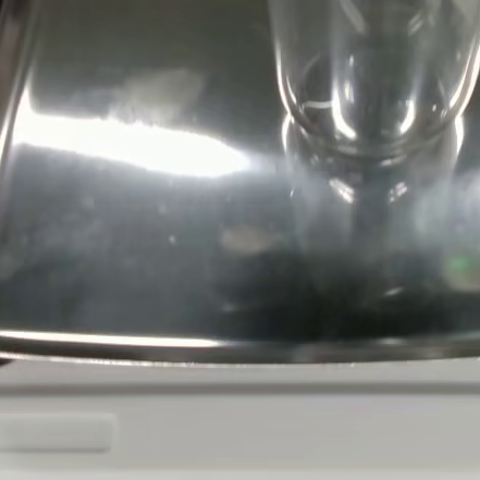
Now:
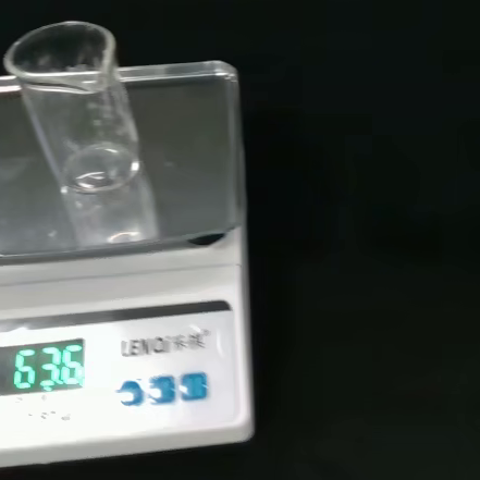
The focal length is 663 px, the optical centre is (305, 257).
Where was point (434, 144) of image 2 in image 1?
out of view
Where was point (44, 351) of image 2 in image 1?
out of view
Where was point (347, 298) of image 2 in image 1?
out of view
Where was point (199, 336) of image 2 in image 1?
out of view
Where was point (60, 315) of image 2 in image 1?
out of view
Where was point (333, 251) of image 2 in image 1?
out of view
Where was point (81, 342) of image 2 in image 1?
out of view
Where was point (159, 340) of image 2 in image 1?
out of view
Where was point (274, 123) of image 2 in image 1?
out of view
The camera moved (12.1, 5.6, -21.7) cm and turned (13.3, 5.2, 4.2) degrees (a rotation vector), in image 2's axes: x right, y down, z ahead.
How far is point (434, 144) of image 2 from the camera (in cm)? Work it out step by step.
In image 1: out of view, so can't triangulate
Depth ≈ 50.8 cm
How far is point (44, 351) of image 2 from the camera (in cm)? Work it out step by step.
In image 1: out of view, so can't triangulate
Depth ≈ 34.5 cm
